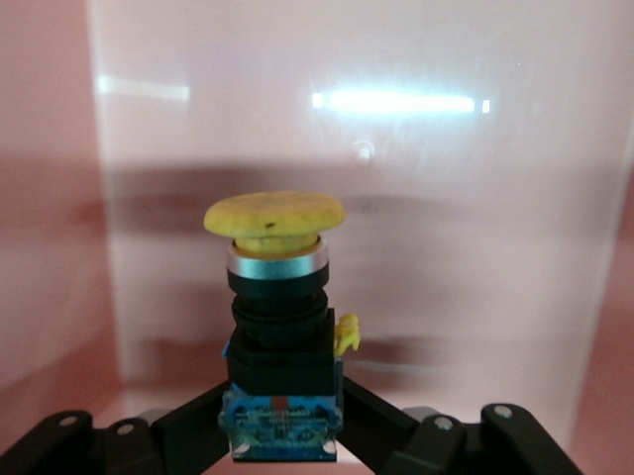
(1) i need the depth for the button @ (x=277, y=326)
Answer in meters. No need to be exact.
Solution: About 0.11 meters from the camera.
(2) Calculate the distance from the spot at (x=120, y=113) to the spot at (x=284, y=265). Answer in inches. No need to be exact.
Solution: 4 inches or so.
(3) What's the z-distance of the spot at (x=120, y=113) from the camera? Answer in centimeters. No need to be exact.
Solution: 15 centimeters, roughly.
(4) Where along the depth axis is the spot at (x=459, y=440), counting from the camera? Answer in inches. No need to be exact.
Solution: The depth is 4 inches.
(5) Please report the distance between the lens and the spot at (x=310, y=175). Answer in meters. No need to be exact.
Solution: 0.16 meters.
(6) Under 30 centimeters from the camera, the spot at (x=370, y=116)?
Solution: Yes
